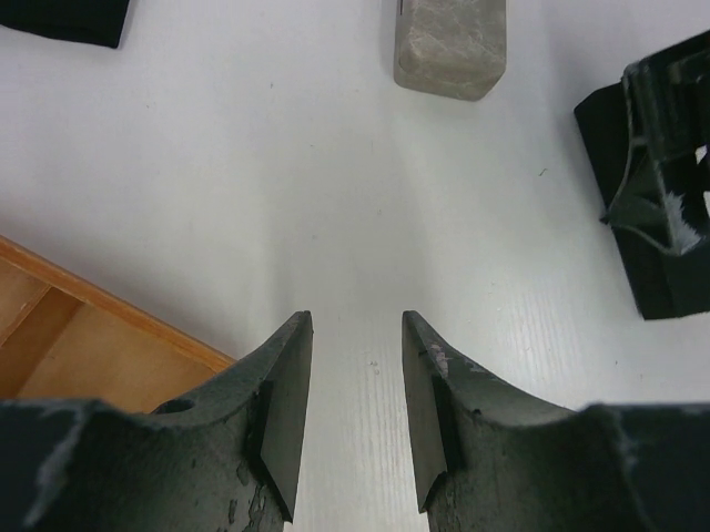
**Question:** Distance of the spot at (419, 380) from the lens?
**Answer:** 10.1cm

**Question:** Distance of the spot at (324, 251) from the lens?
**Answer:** 25.5cm

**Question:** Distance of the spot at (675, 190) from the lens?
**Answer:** 21.8cm

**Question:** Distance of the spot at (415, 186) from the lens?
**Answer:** 27.6cm

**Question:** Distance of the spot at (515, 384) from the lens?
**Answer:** 26.7cm

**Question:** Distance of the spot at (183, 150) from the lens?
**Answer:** 24.8cm

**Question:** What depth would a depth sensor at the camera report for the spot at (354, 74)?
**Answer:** 28.1cm

